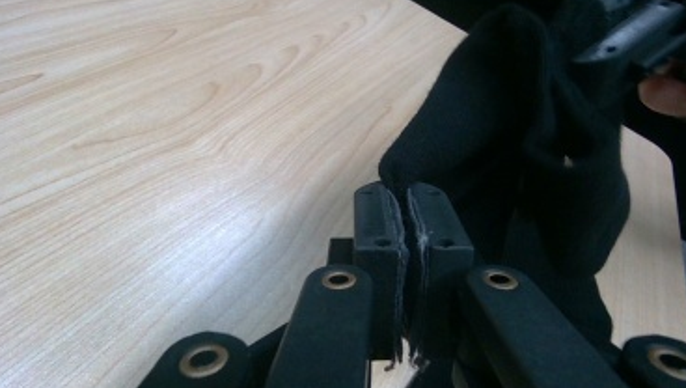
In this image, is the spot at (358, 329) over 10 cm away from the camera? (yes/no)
No
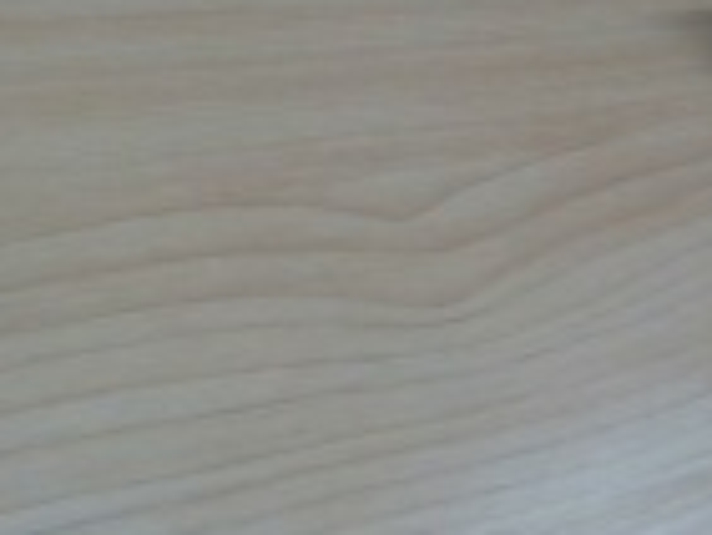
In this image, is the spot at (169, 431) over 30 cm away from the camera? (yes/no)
No
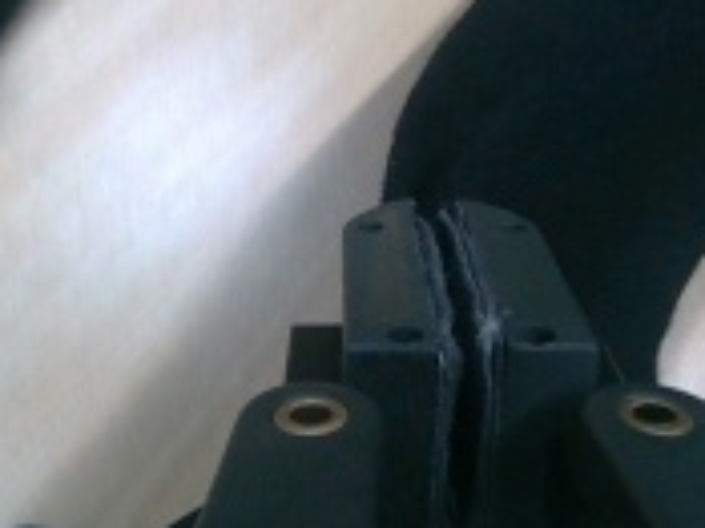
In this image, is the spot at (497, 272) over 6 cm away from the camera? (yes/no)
Yes
